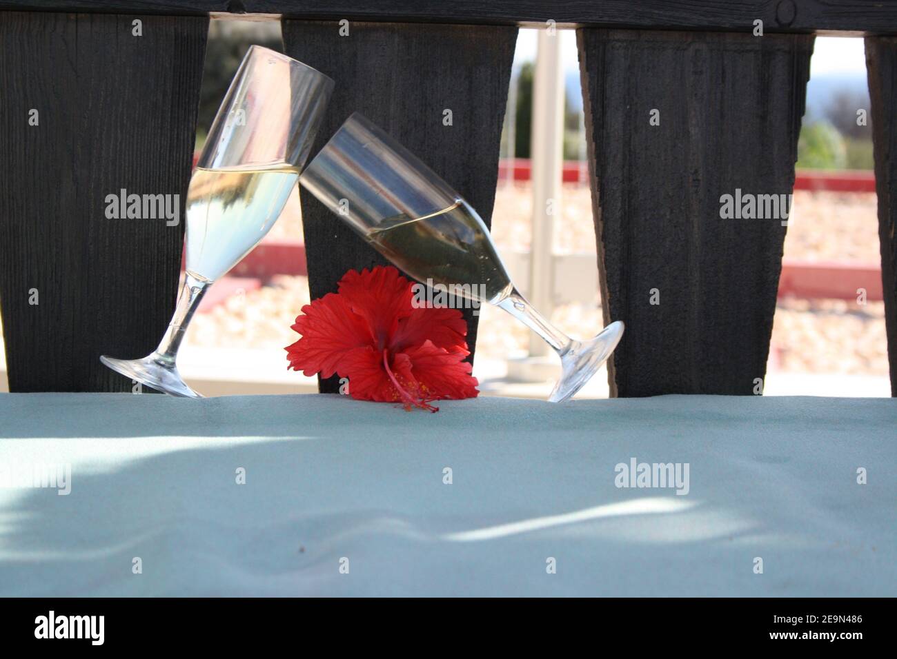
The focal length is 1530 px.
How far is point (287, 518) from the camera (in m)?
0.690
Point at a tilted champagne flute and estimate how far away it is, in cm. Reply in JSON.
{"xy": [237, 188], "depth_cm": 82.3}
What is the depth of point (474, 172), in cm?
91.6
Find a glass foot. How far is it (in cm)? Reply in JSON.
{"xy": [152, 375], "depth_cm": 84.4}
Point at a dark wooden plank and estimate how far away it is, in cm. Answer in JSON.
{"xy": [410, 115], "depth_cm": 91.0}
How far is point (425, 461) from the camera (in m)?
0.761
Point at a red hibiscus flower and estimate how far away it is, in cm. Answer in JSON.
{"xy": [384, 342], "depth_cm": 86.5}
